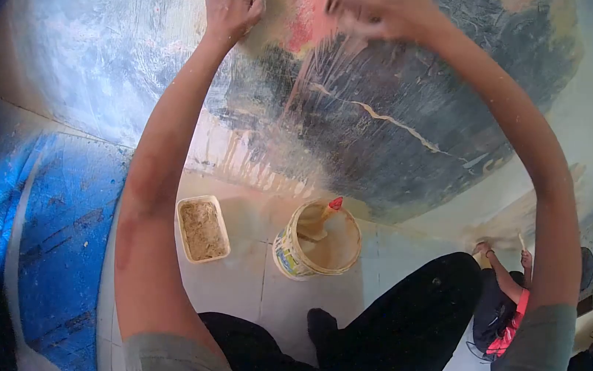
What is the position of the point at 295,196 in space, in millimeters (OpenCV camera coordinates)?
(-3, 34, 695)

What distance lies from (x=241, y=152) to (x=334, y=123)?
244 mm

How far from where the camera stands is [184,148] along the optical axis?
0.761 feet

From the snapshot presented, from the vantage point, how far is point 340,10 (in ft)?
0.820

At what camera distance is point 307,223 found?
61.4cm

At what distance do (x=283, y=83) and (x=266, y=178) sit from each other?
314 mm

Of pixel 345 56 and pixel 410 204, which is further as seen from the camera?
pixel 410 204

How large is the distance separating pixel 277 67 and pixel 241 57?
0.065m

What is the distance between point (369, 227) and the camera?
2.529ft

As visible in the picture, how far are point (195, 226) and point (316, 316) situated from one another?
0.418 meters

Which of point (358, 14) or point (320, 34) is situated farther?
point (320, 34)

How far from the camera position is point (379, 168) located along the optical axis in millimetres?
546

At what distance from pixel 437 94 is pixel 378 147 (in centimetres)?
18.4

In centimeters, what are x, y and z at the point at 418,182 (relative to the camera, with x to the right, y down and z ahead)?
(34.6, -0.6, 58.0)

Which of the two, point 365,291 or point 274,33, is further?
point 365,291

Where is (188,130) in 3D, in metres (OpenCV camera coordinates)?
(-0.123, -0.061, 0.231)

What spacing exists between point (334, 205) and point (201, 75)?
0.413 m

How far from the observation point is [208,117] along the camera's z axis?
462mm

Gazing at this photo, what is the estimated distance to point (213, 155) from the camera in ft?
1.886

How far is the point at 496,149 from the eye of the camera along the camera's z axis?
412 millimetres

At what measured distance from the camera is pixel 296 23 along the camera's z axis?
277 millimetres

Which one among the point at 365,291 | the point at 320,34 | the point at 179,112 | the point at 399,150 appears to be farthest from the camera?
the point at 365,291

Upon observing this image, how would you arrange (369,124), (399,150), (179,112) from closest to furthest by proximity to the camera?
(179,112) → (369,124) → (399,150)
